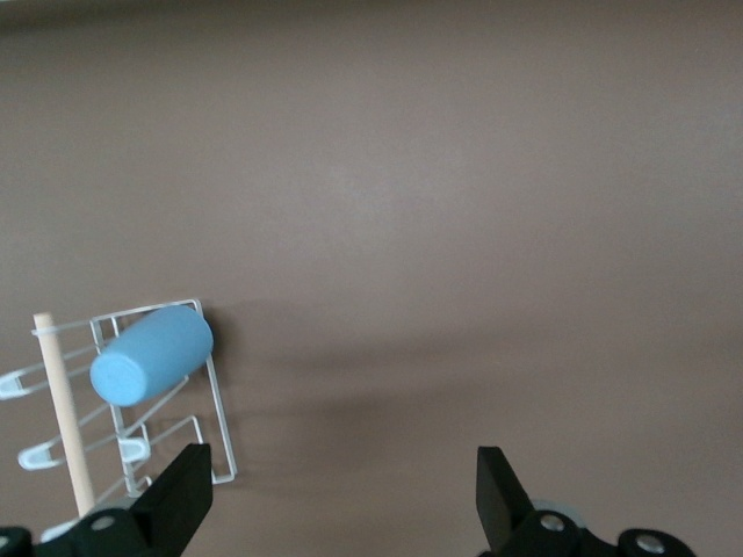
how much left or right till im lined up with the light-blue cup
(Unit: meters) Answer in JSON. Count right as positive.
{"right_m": -0.196}
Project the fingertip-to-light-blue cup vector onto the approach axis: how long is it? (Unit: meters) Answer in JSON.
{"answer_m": 0.282}
